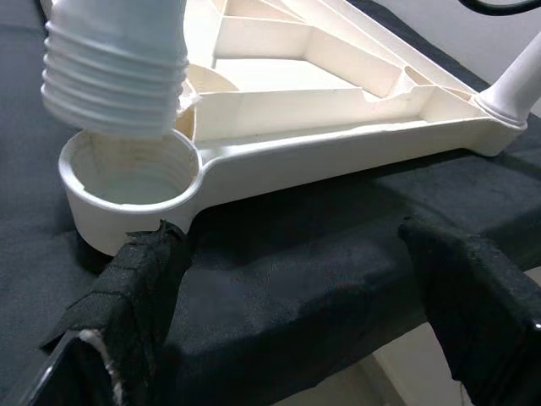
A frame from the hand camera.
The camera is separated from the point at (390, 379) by 85.6 centimeters.
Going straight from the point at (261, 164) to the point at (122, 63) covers 7.9 centimeters.
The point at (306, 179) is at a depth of 20.9 centimeters.
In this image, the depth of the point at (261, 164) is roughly 17.2 centimeters.
